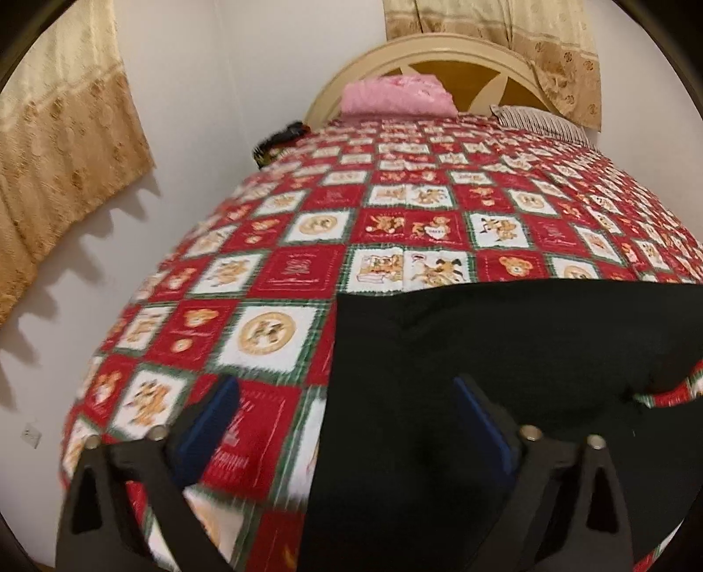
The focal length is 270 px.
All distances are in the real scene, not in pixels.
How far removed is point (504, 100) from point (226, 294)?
1814 millimetres

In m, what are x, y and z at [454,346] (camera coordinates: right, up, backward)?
(0.084, -0.034, -0.189)

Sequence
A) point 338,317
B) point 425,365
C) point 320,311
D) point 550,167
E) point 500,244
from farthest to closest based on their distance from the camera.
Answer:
point 550,167 > point 500,244 > point 320,311 > point 338,317 > point 425,365

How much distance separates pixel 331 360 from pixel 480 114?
174.3 centimetres

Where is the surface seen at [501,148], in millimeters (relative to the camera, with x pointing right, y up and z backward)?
(482, 465, -619)

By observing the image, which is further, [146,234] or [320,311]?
[146,234]

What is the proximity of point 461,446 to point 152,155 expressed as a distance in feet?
4.925

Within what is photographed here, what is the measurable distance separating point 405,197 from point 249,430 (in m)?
0.385

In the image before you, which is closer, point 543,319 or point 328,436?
point 328,436

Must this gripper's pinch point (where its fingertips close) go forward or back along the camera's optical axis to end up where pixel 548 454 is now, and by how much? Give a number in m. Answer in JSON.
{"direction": "back", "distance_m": 0.081}

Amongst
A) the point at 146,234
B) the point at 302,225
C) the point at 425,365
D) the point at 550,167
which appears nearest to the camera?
the point at 425,365

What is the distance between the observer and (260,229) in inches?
15.45

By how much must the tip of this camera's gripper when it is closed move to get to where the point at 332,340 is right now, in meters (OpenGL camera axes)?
(-0.009, 0.001, -0.098)

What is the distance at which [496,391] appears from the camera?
15.2 centimetres

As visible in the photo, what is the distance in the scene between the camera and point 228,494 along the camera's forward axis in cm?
13.9

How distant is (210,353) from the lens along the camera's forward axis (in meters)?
0.230

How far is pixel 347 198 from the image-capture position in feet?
1.388

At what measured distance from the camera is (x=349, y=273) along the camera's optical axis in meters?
0.288

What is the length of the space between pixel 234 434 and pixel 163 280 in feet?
0.996

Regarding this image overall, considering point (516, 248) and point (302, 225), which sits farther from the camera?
point (302, 225)

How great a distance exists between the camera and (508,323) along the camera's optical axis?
0.628ft

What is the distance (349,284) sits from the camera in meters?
0.275

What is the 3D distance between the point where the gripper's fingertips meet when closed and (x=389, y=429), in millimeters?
60

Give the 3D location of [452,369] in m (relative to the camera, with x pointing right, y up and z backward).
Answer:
(0.078, -0.049, -0.175)

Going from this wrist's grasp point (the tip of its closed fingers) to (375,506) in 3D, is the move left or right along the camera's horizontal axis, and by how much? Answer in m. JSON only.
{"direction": "right", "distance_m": 0.019}

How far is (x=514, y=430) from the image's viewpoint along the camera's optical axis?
2.56 inches

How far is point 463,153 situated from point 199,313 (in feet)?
2.309
